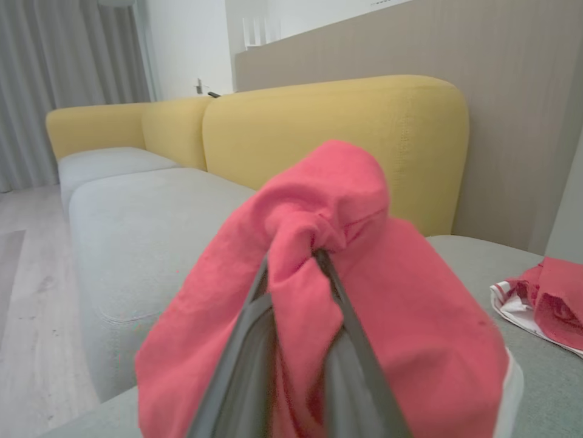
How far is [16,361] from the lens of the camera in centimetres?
77.1

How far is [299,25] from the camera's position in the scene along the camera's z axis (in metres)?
1.435

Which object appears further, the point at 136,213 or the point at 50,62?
the point at 50,62

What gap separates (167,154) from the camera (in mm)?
1892

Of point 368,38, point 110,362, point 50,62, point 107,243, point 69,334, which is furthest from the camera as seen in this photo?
point 50,62

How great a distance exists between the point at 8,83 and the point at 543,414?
3625 millimetres

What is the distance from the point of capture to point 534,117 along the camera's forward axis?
669mm

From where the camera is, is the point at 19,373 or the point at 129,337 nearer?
the point at 129,337

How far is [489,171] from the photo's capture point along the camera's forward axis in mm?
769

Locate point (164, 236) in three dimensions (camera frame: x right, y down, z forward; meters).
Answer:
(-0.273, 0.038, 0.639)

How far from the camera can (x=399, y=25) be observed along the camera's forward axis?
879 mm

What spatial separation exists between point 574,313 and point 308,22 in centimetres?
151.1

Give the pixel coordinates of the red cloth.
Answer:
(392, 317)

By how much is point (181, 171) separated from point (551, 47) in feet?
4.134

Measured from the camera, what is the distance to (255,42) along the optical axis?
1643mm

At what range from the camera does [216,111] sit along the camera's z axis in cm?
132.8

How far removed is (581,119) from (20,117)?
3.600m

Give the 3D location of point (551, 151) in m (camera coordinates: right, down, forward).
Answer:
(0.598, -0.155, 0.659)
